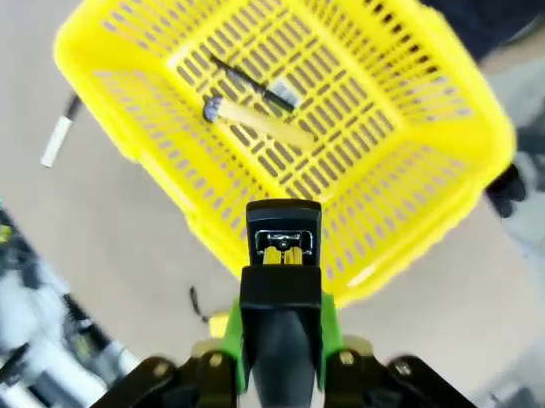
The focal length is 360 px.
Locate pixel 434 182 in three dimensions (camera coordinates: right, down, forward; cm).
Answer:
(14.9, -2.0, 31.0)

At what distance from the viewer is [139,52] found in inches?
14.68

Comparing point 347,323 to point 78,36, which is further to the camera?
point 347,323

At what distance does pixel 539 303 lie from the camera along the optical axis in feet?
1.596

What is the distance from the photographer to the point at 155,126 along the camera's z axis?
1.053 ft

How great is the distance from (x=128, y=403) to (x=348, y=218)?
0.328m

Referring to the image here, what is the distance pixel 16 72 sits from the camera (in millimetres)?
458

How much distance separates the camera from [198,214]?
290 millimetres

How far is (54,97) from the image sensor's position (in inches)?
18.25

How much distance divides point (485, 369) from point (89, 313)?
2.292 ft

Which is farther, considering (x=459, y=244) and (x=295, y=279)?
(x=459, y=244)

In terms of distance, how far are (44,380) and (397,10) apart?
42.71 inches

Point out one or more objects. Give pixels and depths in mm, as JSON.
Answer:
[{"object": "utility knife", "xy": [58, 140], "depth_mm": 473}, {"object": "black stapler", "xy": [283, 301], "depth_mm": 108}, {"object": "yellow basket", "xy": [438, 87], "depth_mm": 300}]

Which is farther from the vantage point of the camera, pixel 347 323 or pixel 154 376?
pixel 347 323

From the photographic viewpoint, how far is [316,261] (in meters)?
0.145

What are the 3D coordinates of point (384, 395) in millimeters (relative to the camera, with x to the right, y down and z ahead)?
(32, 55, 90)

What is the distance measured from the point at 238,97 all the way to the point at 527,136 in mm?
1294

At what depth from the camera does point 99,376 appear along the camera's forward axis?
2.248 feet
